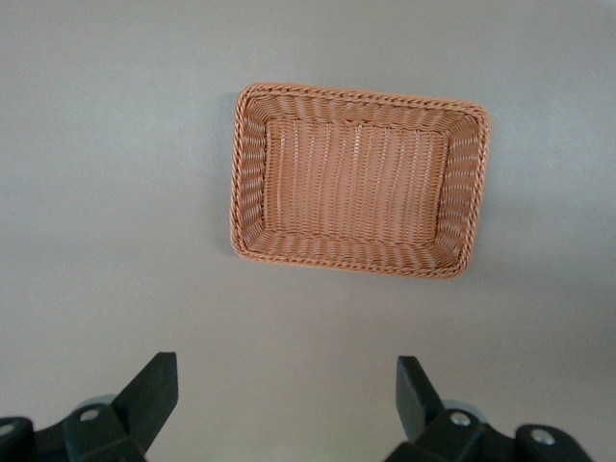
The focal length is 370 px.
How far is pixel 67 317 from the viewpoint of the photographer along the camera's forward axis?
0.628 m

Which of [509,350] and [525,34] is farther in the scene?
[509,350]

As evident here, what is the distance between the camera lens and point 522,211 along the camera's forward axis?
578mm

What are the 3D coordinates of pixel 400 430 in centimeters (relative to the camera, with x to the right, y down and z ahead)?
(15.9, 34.6, 65.5)

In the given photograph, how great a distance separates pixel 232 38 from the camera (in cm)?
54.0

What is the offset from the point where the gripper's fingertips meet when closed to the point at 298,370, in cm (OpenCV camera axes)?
(-1.0, 16.9, 47.3)

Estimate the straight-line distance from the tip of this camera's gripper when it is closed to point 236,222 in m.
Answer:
0.389

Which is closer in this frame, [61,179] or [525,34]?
[525,34]

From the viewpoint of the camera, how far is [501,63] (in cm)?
53.8

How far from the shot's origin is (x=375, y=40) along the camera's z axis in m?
0.537

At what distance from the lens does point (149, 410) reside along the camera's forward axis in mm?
126

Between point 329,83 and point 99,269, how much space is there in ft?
1.552

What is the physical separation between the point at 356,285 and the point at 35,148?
1.802ft

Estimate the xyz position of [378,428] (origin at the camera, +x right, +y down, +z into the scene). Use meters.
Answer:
(0.120, 0.342, 0.655)

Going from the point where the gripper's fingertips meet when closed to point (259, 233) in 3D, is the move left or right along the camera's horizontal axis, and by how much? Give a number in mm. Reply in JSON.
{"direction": "left", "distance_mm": 69}

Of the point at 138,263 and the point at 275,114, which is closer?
the point at 275,114

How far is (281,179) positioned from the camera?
1.883 ft

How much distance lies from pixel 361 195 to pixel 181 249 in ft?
0.985

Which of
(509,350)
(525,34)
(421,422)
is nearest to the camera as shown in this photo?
(421,422)

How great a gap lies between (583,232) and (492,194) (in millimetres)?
160

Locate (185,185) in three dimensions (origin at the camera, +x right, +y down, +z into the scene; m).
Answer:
(-0.197, -0.078, 0.582)

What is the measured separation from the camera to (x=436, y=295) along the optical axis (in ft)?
1.991

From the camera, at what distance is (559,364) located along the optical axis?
0.625 meters

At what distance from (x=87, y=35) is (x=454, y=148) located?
566mm

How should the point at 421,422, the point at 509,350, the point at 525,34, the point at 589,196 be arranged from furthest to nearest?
the point at 509,350 > the point at 589,196 > the point at 525,34 > the point at 421,422

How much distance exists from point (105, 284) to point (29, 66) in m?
0.348

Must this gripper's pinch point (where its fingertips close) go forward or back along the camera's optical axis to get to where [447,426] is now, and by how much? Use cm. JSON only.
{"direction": "back", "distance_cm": 6.3}
